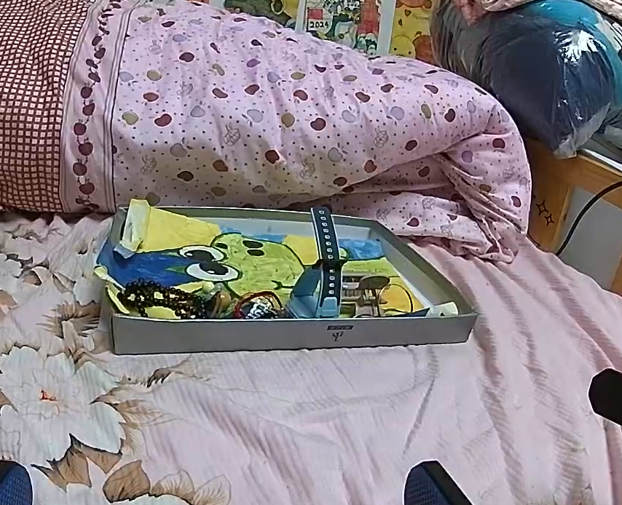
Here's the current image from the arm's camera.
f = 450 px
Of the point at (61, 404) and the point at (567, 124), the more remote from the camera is the point at (567, 124).
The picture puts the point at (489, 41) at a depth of 73 cm.
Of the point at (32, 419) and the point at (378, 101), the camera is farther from the point at (378, 101).
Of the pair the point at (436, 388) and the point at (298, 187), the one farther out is the point at (298, 187).
